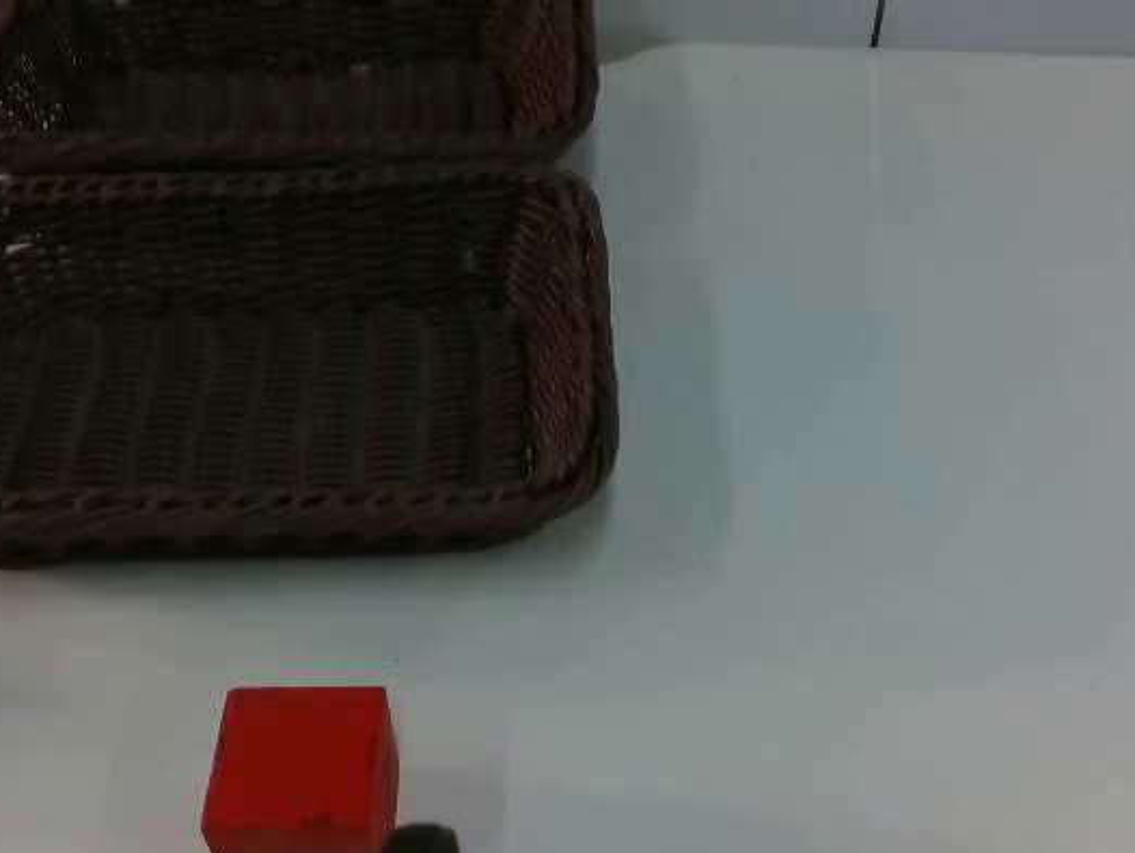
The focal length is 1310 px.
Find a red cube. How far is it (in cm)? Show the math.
Position in the image: (307, 765)
Edge pixels: (208, 794), (395, 794)
Span in pixels = 395 - 208 = 187 px
Actual span: about 5.8 cm
Depth = focal length * actual span / span in pixels = 1310 * 5.8 / 187 = 40.6 cm
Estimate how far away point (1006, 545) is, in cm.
48.8
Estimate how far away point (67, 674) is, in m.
0.470
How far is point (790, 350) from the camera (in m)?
0.560
